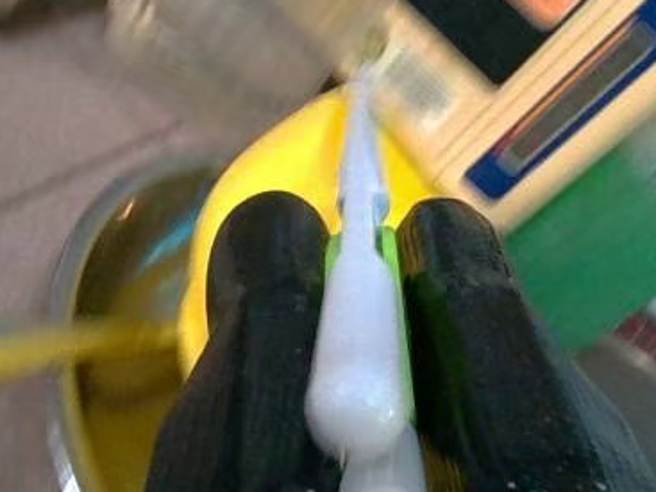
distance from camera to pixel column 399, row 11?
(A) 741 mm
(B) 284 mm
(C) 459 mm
B
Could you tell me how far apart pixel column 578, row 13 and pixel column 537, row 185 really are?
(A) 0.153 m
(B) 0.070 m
B
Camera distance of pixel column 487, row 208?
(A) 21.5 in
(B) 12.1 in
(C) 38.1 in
B
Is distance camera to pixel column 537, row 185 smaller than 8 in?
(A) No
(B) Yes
A
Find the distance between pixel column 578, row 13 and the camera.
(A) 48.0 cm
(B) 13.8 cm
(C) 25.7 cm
C
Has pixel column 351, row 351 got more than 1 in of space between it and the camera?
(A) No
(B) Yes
B
